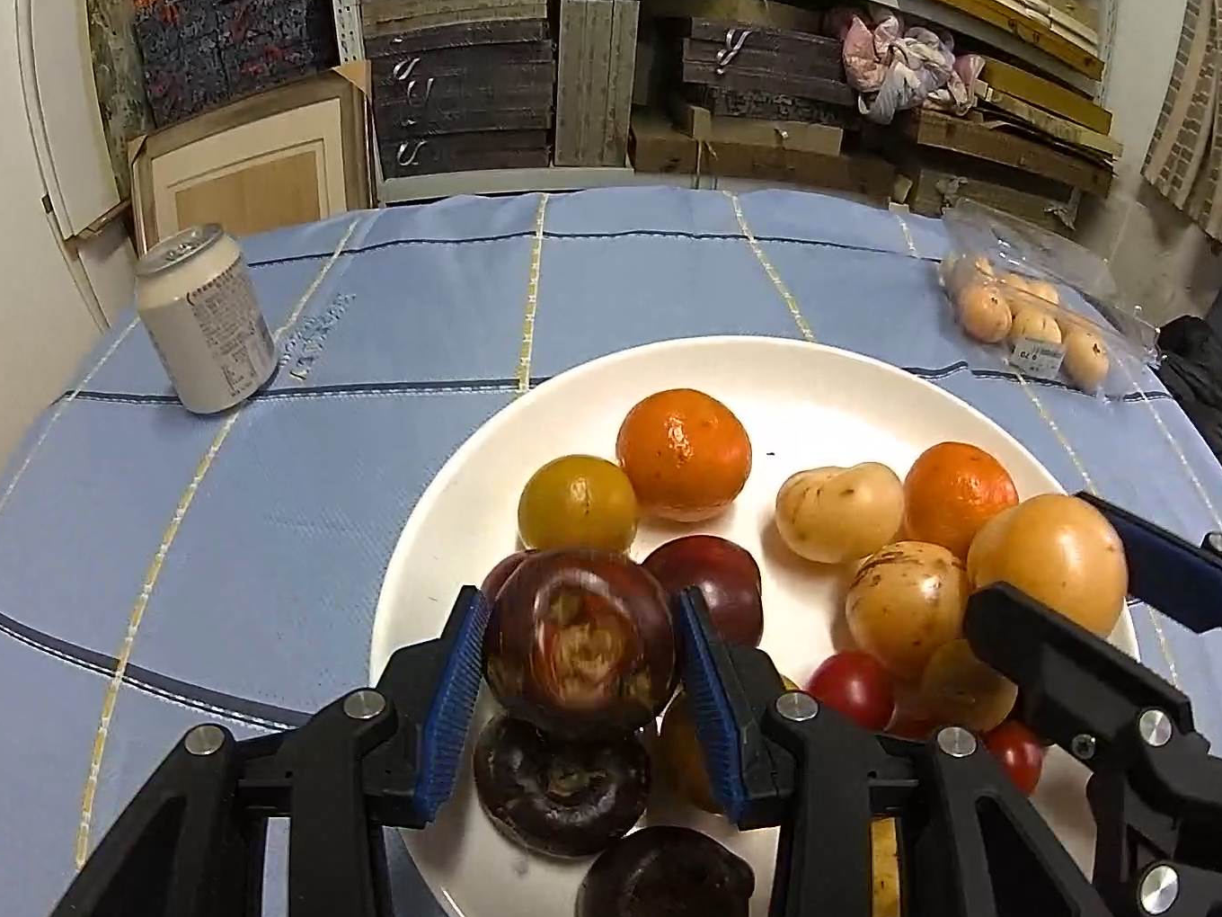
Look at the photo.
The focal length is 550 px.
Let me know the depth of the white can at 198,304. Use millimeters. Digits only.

208

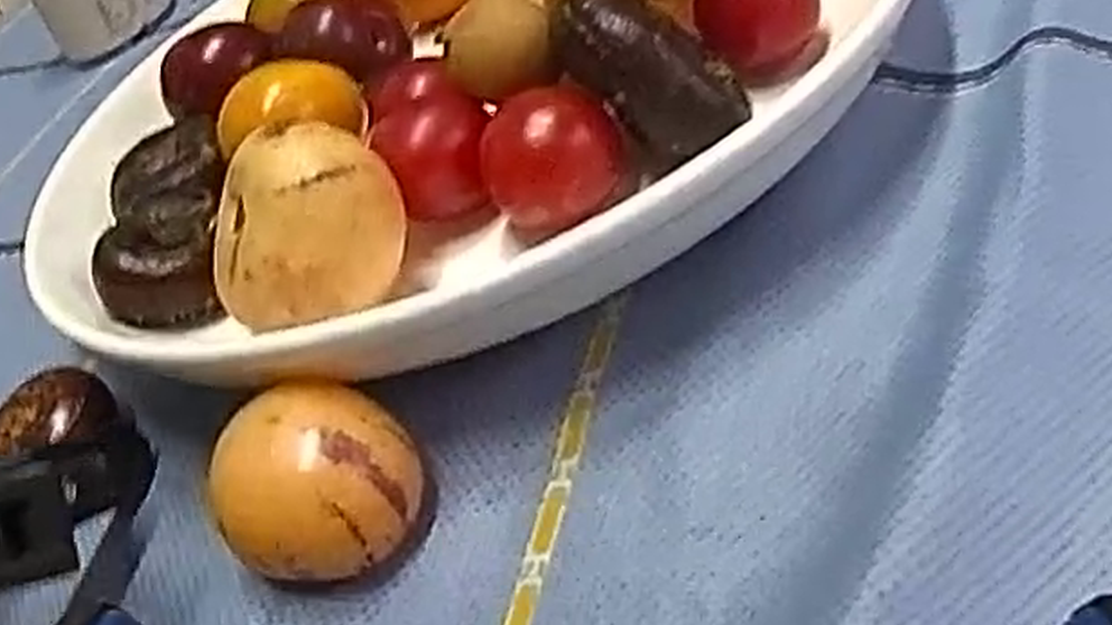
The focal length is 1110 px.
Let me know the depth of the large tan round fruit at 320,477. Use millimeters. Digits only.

186

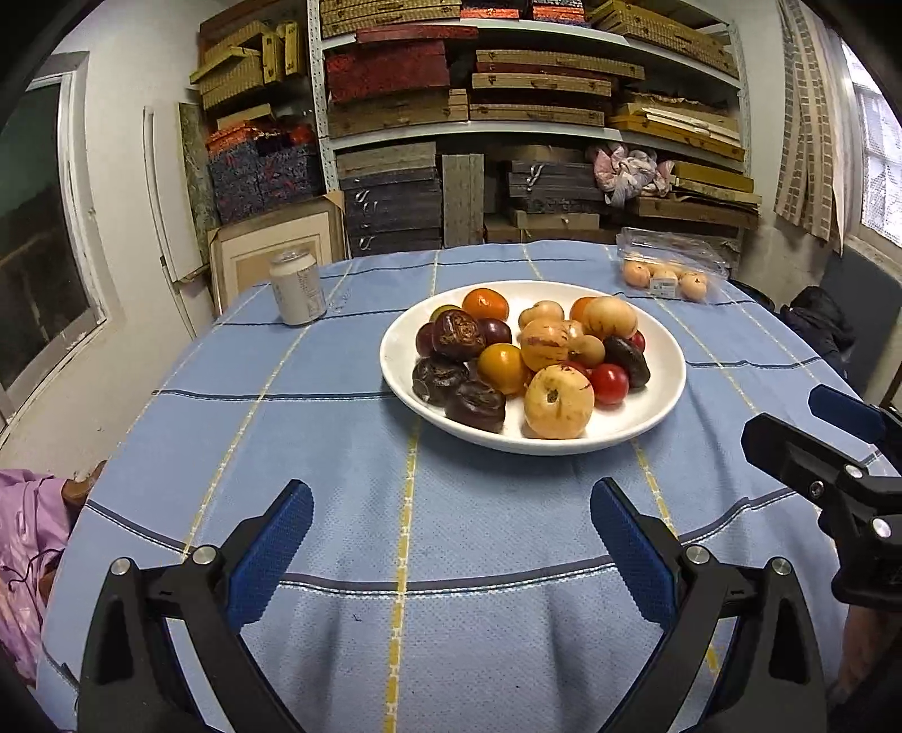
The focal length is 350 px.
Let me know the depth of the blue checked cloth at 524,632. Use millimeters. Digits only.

134

